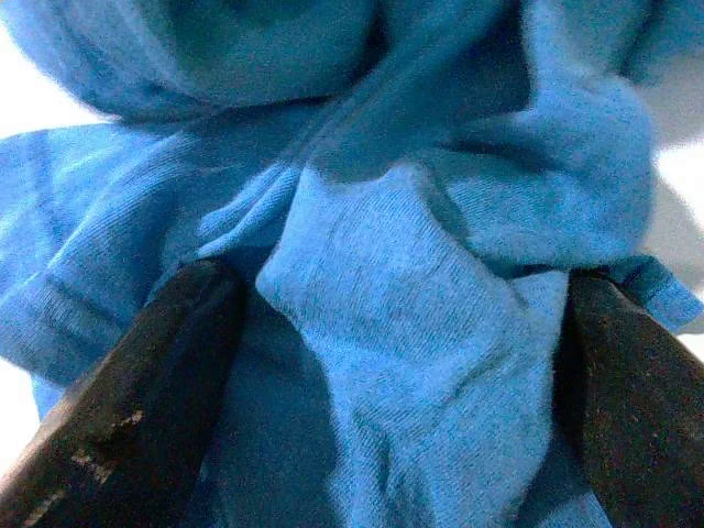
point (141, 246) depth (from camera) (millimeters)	90
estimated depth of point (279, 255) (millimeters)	83
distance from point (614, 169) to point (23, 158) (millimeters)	127
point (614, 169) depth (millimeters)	76
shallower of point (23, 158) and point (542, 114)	point (542, 114)
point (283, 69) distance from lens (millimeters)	79
